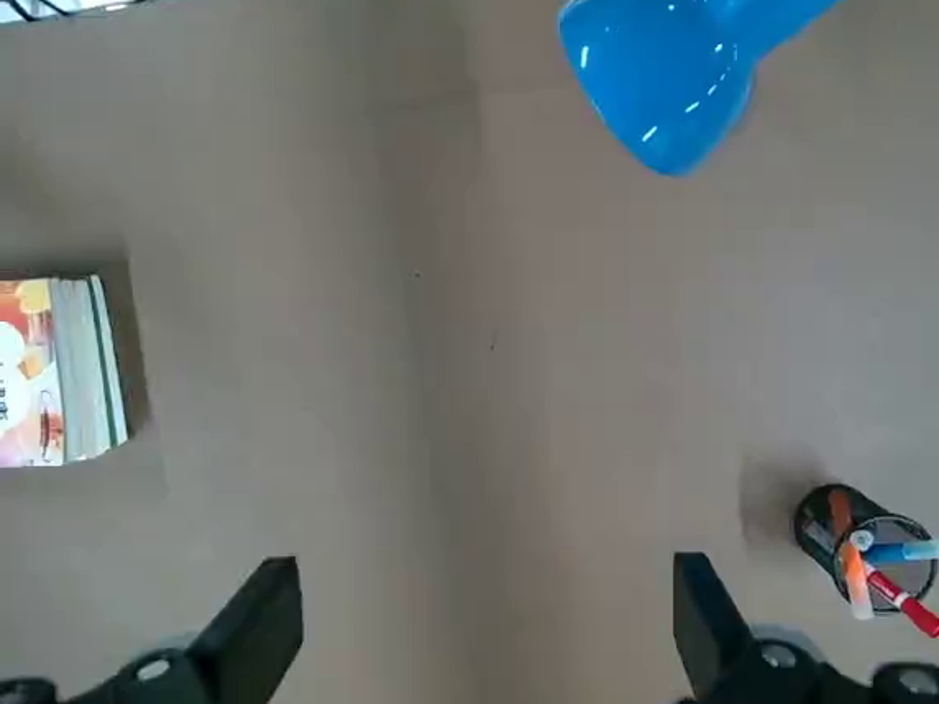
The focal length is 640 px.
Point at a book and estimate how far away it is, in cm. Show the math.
Location: (59, 378)
Edges: (56, 279), (64, 463)
Apparent size = sqrt((64 - 56)**2 + (463 - 279)**2) = 184 px
Physical size ~ 16.9 cm
Depth = focal length * physical size / apparent size = 640 * 16.9 / 184 = 58.8 cm
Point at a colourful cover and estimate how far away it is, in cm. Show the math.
Location: (30, 391)
Edges: (32, 279), (32, 465)
Apparent size = 465 - 279 = 186 px
Physical size ~ 17.1 cm
Depth = focal length * physical size / apparent size = 640 * 17.1 / 186 = 58.8 cm
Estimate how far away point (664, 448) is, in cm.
63.0
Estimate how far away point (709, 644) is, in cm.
10.8
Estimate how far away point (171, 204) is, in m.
0.620
